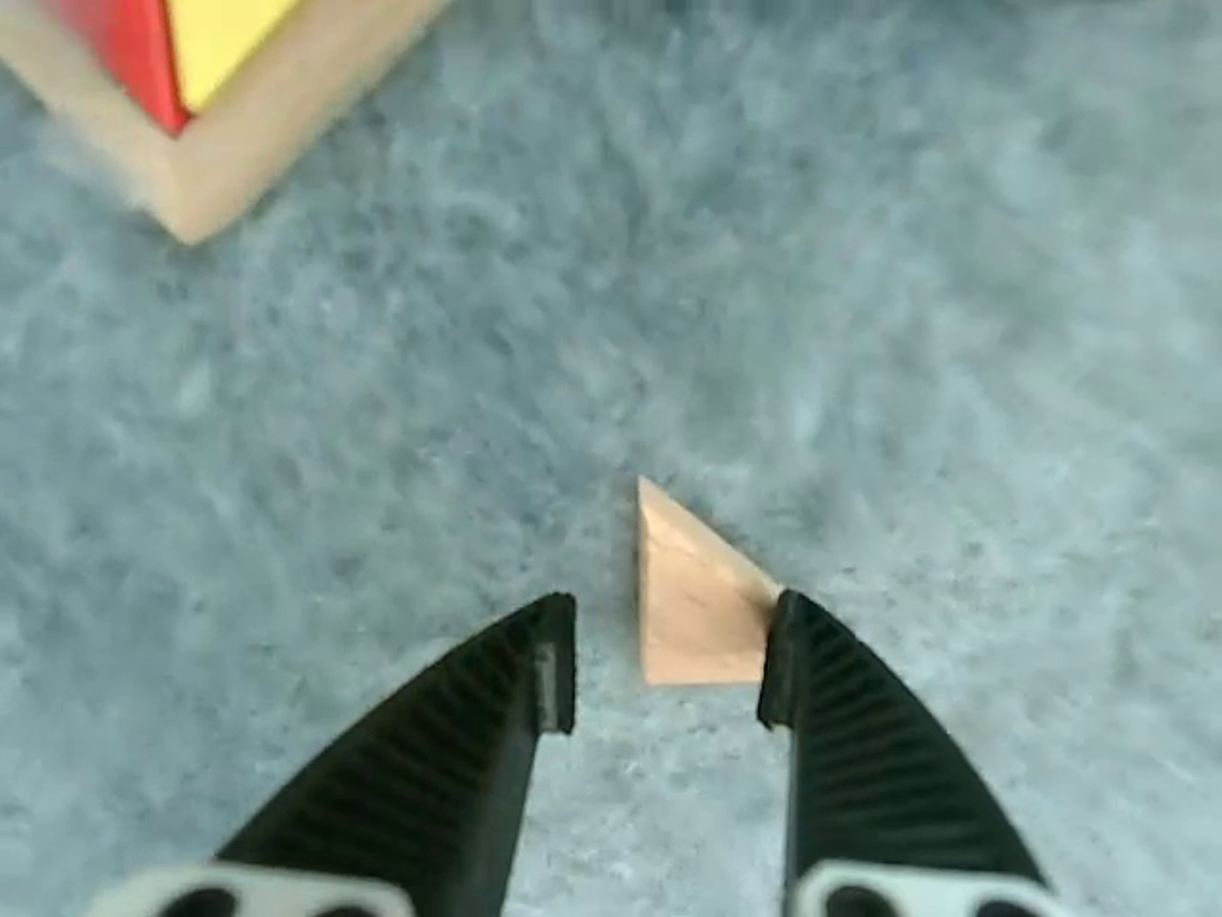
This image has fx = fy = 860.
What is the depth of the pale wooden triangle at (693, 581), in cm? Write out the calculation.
True span ≈ 2.2 cm
Edges: (638, 581), (774, 581)
Span in pixels = 774 - 638 = 136 px
Distance from the camera = focal length × true span / span in pixels = 860 × 2.2 / 136 = 13.9 cm
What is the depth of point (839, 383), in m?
0.125
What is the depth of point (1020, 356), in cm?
12.1
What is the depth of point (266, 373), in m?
0.131
